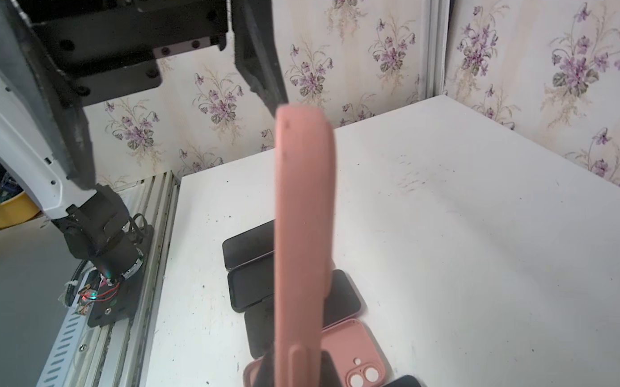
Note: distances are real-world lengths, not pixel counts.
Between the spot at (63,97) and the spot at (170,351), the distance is 340 mm.
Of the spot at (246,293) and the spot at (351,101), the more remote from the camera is the spot at (351,101).
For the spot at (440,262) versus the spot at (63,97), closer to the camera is the spot at (63,97).
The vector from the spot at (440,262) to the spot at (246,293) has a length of 271 mm.
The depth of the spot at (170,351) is 384 mm.
